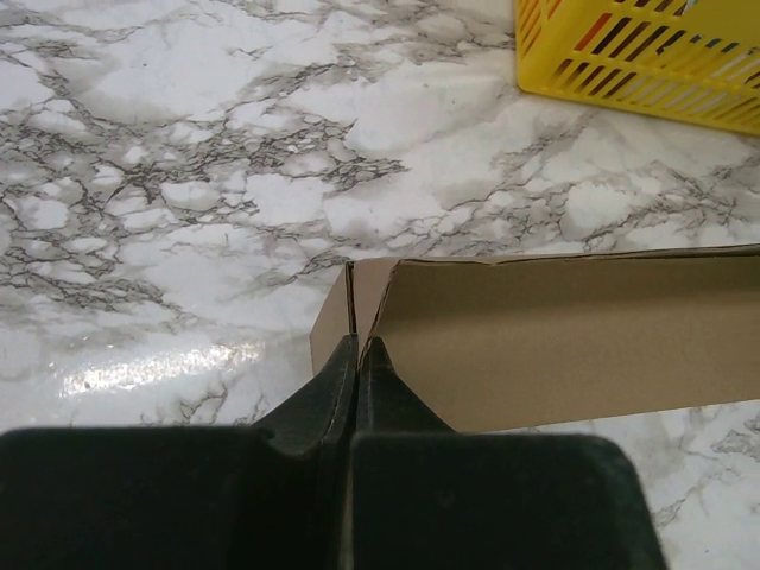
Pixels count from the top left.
Operator: How far would my fingertips travel in a straight line to get to the yellow basket at (679, 59)? Measure in m.
Robot: 0.37 meters
